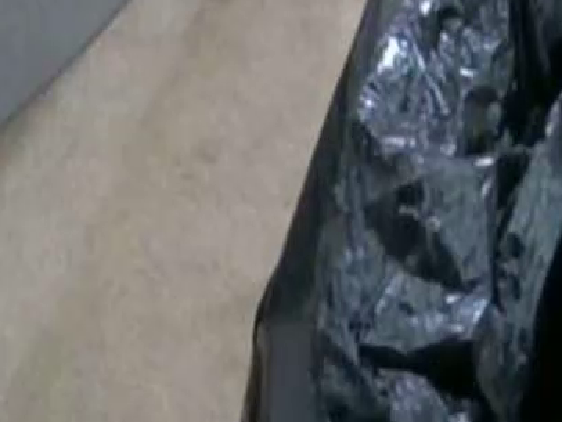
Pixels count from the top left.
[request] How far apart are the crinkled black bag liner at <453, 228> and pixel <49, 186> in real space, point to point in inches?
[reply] 26.3 inches.
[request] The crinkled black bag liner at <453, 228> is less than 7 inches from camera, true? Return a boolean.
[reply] True
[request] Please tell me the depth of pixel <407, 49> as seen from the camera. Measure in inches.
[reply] 4.8 inches.
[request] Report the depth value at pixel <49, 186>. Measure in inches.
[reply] 28.3 inches.
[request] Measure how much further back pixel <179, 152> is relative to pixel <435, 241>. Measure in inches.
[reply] 26.3 inches.
